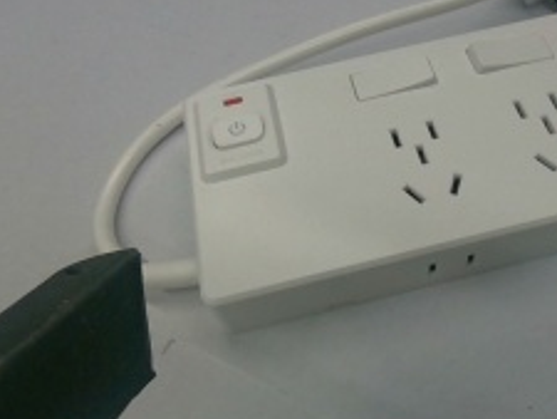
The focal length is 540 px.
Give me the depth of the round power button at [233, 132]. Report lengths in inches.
Approx. 7.4 in.
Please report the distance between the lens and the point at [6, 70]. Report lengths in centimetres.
Approx. 27.4 cm.
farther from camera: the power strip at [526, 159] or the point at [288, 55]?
The point at [288, 55].
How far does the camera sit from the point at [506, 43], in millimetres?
Approx. 189 mm.
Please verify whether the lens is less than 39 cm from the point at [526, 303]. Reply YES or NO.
YES.
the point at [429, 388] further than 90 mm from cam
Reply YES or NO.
YES.
